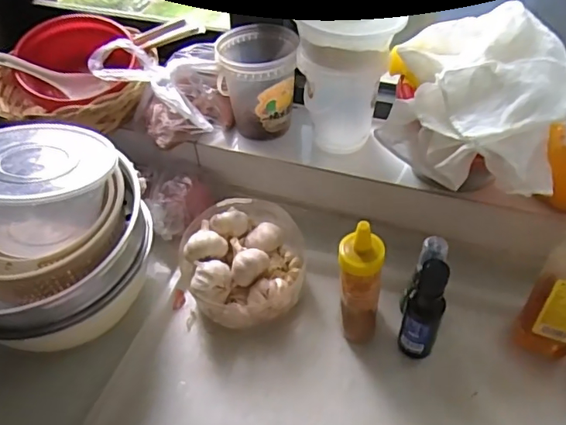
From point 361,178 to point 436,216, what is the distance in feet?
0.41

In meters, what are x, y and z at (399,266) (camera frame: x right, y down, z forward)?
(0.171, 0.079, 0.768)

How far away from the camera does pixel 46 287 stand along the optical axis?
573mm

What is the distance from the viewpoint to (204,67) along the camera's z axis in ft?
2.59

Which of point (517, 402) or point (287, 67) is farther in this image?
point (287, 67)

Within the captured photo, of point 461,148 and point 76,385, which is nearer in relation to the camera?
point 461,148

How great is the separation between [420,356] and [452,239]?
0.19 metres

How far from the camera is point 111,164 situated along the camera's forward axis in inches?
23.28

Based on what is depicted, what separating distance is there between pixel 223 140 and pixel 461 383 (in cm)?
47.8

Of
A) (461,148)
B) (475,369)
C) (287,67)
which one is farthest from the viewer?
(287,67)

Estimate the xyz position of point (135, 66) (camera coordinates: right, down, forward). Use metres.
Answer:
(-0.224, -0.221, 0.789)

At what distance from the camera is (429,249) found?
59.4 centimetres

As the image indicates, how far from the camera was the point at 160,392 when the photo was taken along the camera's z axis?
63.3 cm

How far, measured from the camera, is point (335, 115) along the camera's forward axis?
72.6 centimetres

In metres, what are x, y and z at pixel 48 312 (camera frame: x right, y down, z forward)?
(-0.258, 0.109, 0.572)

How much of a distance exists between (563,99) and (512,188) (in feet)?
0.37

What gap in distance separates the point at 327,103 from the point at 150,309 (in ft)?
1.20

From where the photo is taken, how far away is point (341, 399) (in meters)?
0.62

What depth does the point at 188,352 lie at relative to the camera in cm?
66.4

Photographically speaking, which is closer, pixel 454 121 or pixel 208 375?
pixel 454 121

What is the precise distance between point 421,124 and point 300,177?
0.26 m

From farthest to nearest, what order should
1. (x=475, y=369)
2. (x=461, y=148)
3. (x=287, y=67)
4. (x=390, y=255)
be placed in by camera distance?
(x=390, y=255), (x=287, y=67), (x=475, y=369), (x=461, y=148)

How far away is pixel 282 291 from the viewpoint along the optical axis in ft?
2.14
